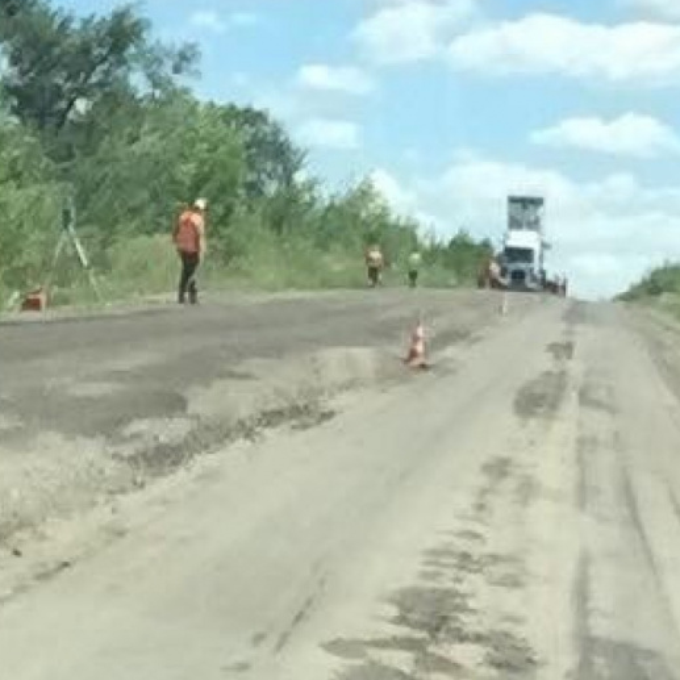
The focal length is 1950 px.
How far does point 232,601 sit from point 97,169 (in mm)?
44802

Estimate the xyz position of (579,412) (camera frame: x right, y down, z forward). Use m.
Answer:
(2.36, 0.71, 19.35)

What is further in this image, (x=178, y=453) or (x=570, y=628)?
(x=178, y=453)

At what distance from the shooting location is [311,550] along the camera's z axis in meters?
9.92

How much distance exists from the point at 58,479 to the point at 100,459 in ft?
3.53

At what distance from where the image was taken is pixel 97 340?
22084 mm

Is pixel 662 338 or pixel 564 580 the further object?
pixel 662 338

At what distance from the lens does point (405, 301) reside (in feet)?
151

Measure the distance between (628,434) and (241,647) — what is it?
34.7 ft

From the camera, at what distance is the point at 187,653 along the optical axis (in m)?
7.44

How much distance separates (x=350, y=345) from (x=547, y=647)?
17.6 m

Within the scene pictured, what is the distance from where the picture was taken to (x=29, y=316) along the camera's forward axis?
27.4 metres

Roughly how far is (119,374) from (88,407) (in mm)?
2804

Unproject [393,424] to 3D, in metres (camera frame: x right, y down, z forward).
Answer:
(0.46, 0.72, 16.71)

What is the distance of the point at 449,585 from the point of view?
924cm

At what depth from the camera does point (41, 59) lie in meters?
53.1

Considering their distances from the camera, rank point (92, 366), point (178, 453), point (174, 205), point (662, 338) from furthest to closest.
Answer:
point (174, 205)
point (662, 338)
point (92, 366)
point (178, 453)

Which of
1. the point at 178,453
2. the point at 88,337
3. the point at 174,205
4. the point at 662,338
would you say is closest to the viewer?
the point at 178,453

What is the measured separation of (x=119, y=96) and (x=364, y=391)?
117 ft

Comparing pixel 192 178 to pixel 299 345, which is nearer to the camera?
pixel 299 345

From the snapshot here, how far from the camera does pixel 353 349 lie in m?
24.8

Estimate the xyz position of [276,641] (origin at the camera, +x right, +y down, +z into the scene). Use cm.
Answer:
(-25, 120, 775)

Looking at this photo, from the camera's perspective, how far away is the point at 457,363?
82.8 ft
